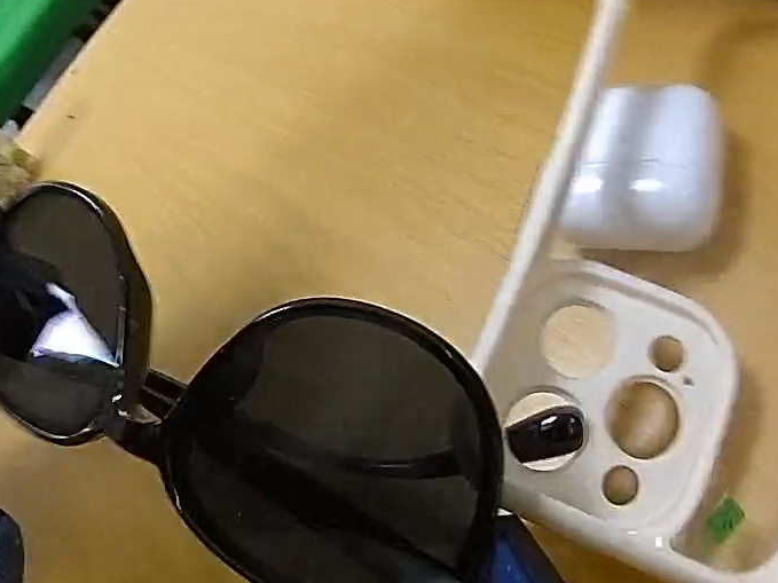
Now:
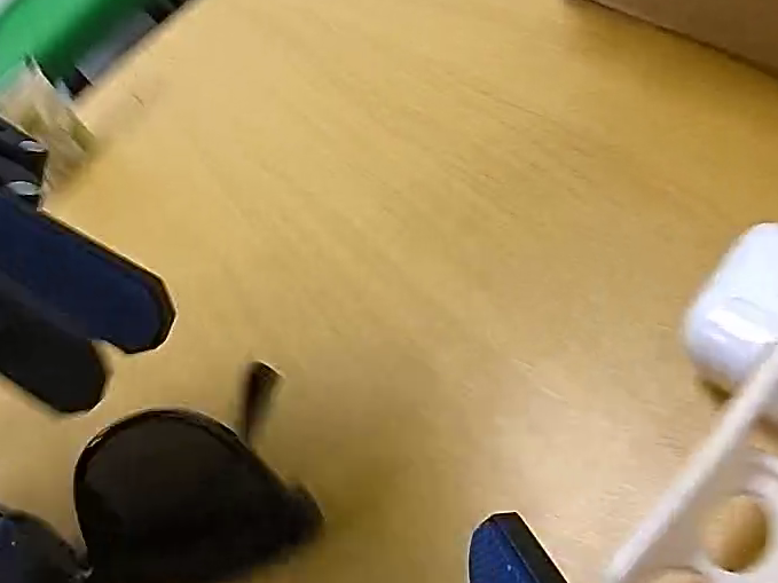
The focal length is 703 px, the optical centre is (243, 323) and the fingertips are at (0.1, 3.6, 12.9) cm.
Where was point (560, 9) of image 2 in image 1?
out of view
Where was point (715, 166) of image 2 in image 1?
[546, 45]
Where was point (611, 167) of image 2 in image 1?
[447, 70]
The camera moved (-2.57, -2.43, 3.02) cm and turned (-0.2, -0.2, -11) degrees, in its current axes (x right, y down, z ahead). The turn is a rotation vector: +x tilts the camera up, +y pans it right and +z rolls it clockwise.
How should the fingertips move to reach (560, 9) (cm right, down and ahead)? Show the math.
Match in image 1: out of view, so can't triangulate
Estimated depth ≈ 25.5 cm
Right of the camera ≈ 13.5 cm
Down from the camera ≈ -13.3 cm
Offset = (right, down, depth) − fingertips = (13.5, -13.3, 25.5) − (0.1, 3.6, 12.9) = (13.4, -16.9, 12.6) cm
If I closed now, would that point be between the fingertips? no
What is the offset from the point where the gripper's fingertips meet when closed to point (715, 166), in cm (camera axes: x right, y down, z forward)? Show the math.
Match in image 1: (546, 45)
Lens distortion: too large to triangulate
Estimated depth ≈ 16.7 cm
Right of the camera ≈ 13.7 cm
Down from the camera ≈ -4.6 cm
Offset = (right, down, depth) − fingertips = (13.7, -4.6, 16.7) − (0.1, 3.6, 12.9) = (13.6, -8.2, 3.8) cm
If I closed now, would that point be between the fingertips? no
